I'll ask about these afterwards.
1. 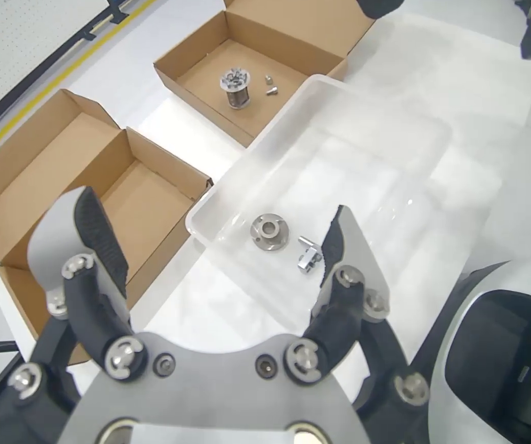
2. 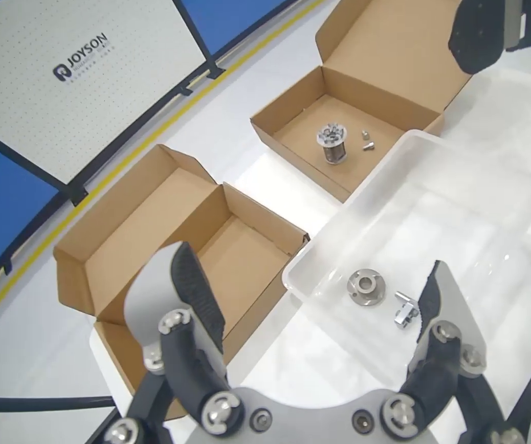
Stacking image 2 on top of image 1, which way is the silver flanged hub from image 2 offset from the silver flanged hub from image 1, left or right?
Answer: right
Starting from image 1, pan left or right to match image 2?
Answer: left
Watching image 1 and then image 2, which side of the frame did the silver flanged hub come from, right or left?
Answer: left
